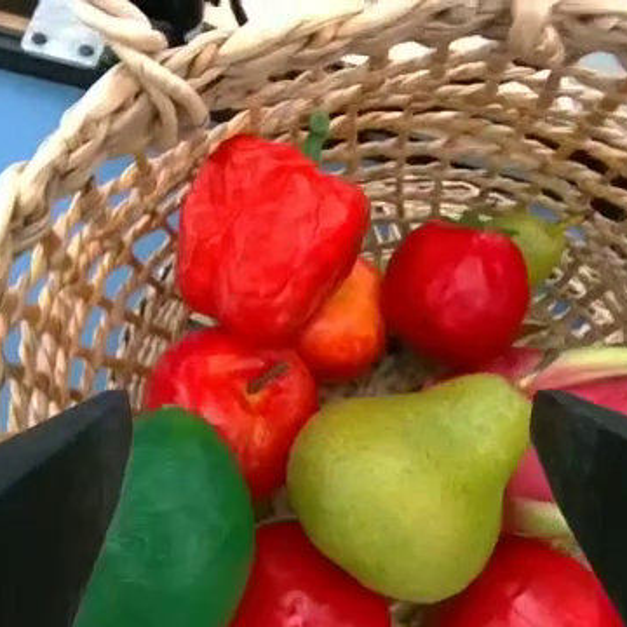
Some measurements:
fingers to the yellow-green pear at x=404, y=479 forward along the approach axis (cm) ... 6.6
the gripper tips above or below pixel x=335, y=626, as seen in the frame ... above
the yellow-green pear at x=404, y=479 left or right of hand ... right
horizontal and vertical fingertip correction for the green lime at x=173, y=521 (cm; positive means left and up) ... 4.3, -6.4
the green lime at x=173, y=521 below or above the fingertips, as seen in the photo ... below
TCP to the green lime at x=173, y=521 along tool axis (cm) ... 4.7
